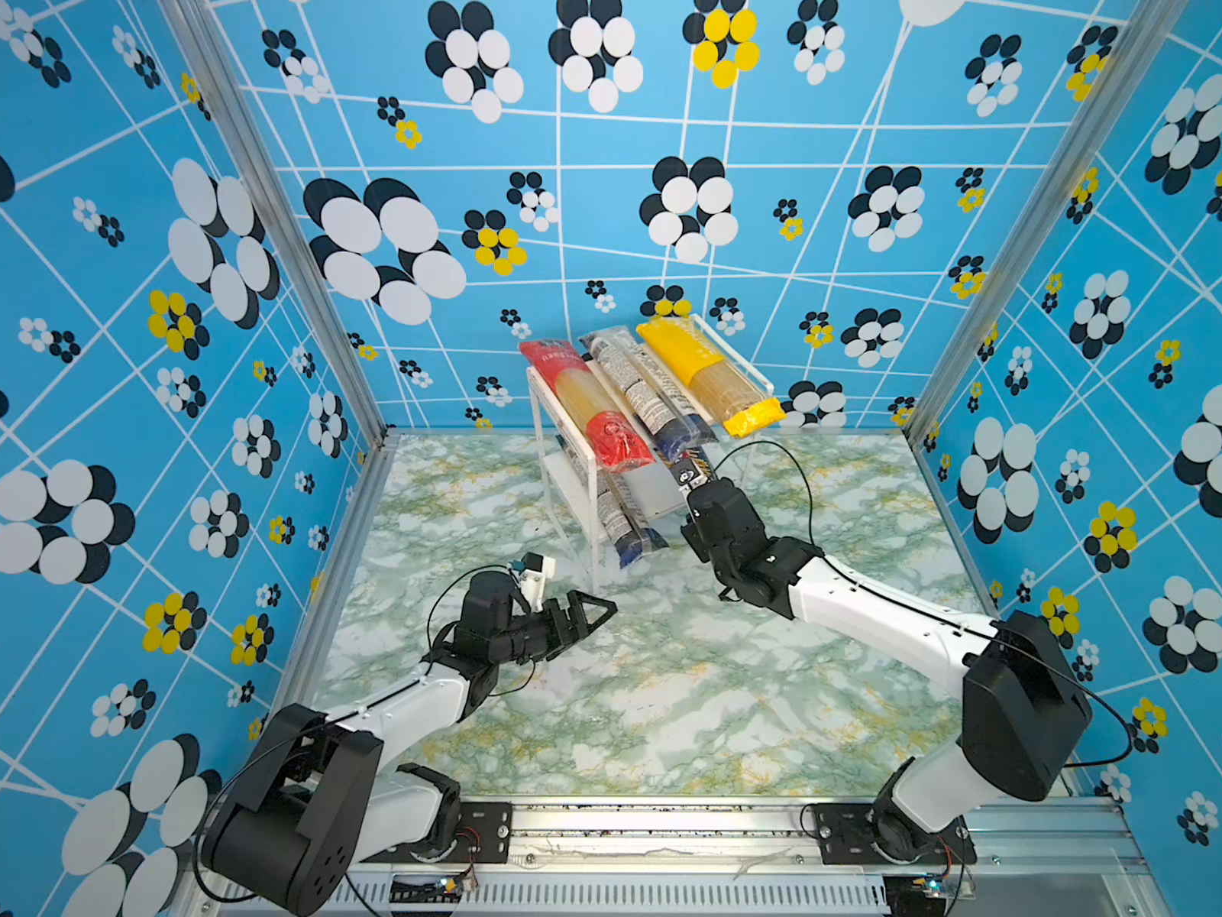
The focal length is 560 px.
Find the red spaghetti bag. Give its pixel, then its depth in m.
(616, 444), 0.683 m
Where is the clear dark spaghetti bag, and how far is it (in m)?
(623, 515), 0.846 m
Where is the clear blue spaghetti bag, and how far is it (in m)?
(619, 357), 0.813 m
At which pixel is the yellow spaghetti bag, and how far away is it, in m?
(722, 379), 0.780 m
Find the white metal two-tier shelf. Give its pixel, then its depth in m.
(565, 480), 0.893 m
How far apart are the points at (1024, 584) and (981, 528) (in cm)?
14.0
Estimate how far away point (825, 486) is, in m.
1.131
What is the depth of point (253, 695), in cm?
86.1
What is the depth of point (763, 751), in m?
0.821
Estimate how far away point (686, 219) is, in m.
0.922
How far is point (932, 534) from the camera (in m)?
1.053
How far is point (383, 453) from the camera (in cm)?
121.6
